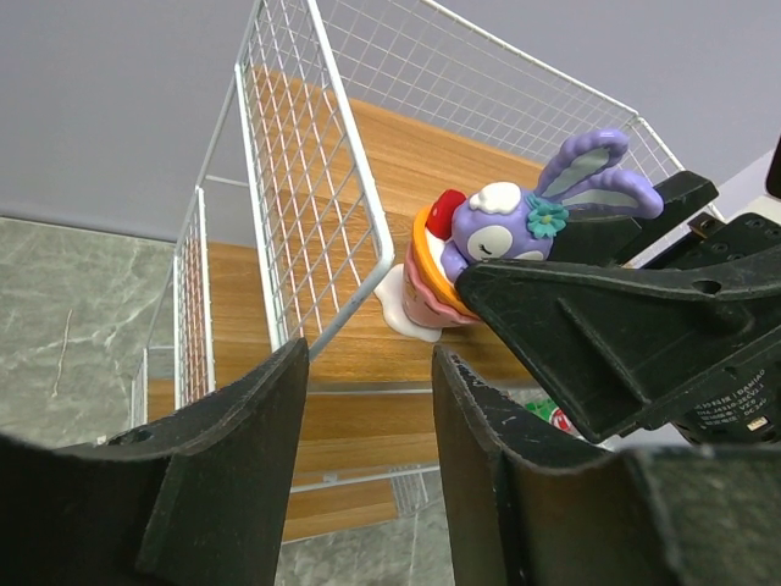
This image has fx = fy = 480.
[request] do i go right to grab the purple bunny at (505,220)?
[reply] yes
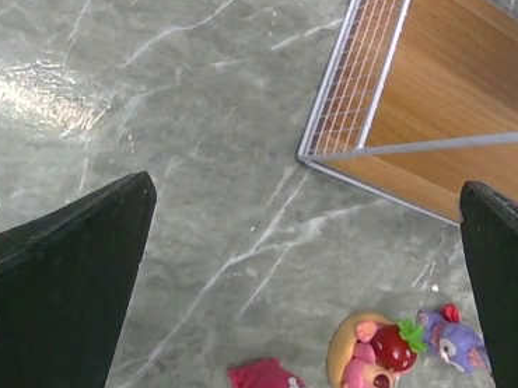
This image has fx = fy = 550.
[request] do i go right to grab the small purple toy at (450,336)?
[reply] yes
